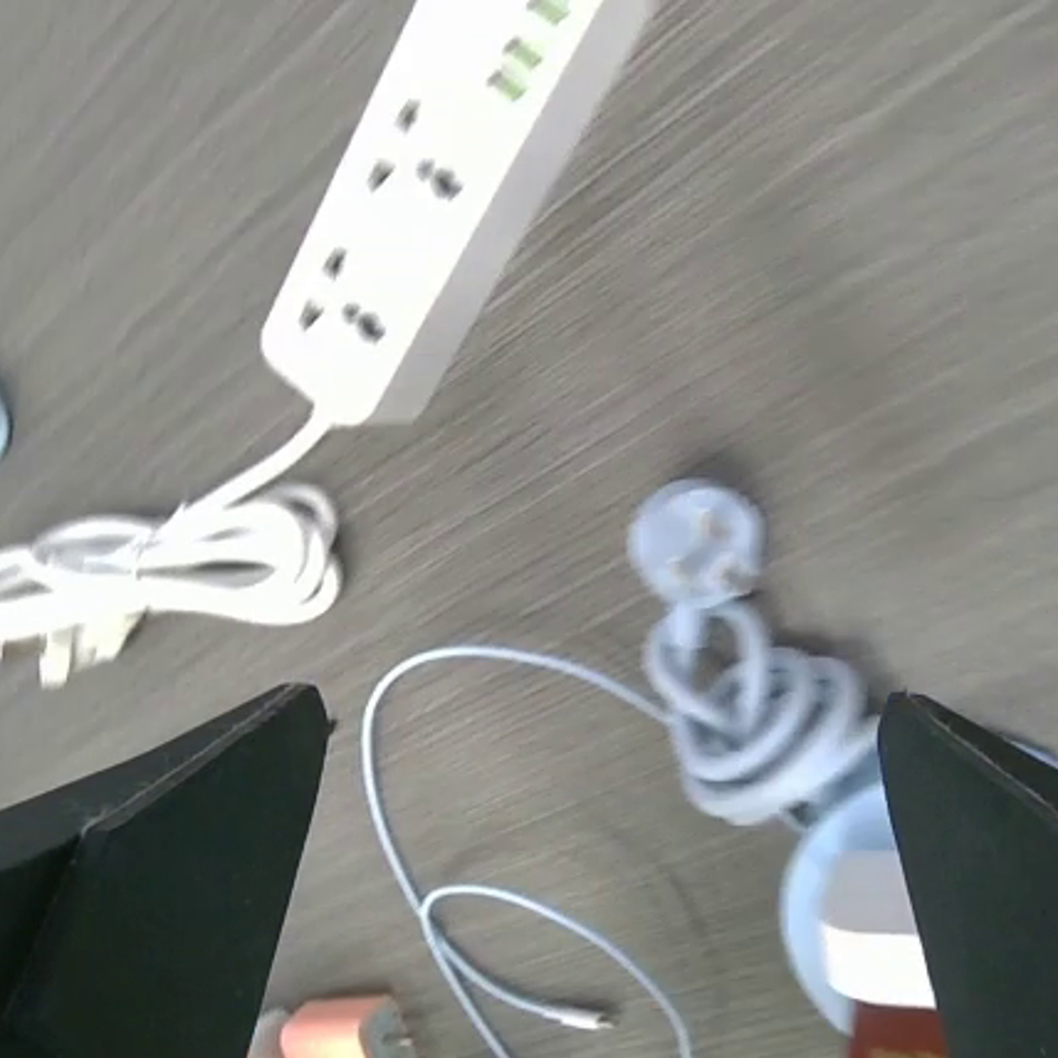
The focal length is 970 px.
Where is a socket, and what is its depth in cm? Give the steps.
Position in the image: (488, 97)
Edge pixels: (356, 132), (525, 230)
Size in the image = sqrt((525 - 356)^2 + (230 - 132)^2) = 195 px
Real size ≈ 5.6 cm
Distance from the camera = focal length * real size / size in the image = 970 * 5.6 / 195 = 27.9 cm
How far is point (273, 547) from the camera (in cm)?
33.8
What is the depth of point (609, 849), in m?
0.34
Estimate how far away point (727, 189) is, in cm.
27.9
